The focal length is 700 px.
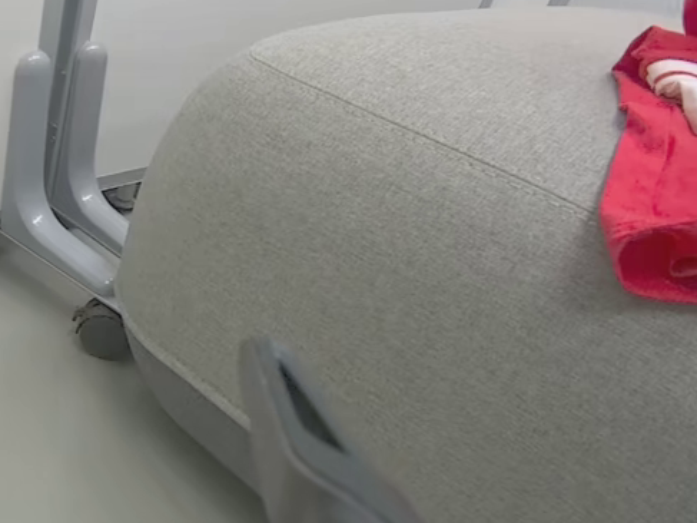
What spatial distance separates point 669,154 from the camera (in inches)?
15.32

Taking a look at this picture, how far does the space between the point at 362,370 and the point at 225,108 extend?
7.22 inches

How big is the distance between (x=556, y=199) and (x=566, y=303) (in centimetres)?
5.0

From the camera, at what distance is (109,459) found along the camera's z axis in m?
0.546

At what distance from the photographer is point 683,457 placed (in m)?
0.347

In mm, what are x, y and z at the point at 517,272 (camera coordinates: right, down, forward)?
(76, 6, 370)

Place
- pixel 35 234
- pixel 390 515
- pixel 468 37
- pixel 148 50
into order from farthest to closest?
1. pixel 148 50
2. pixel 35 234
3. pixel 468 37
4. pixel 390 515

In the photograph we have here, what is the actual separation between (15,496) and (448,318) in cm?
34.3

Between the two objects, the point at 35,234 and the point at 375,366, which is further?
the point at 35,234

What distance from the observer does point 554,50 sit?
0.527 metres

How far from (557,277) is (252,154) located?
0.178 metres

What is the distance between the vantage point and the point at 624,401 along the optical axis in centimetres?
35.3

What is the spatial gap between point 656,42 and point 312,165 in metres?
0.213

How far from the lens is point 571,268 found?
0.363 metres

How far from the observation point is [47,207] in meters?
0.670

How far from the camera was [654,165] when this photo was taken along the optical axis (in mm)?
381

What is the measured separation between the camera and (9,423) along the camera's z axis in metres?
0.532

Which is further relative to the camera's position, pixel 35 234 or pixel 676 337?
pixel 35 234

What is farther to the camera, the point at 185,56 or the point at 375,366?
the point at 185,56

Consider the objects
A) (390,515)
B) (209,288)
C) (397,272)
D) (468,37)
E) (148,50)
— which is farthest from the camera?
(148,50)

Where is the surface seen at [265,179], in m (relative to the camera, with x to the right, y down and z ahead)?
(-0.049, -0.049, 0.423)

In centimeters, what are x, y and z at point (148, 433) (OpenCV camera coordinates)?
(-17.0, 15.0, 58.7)

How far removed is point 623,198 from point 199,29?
0.571 m
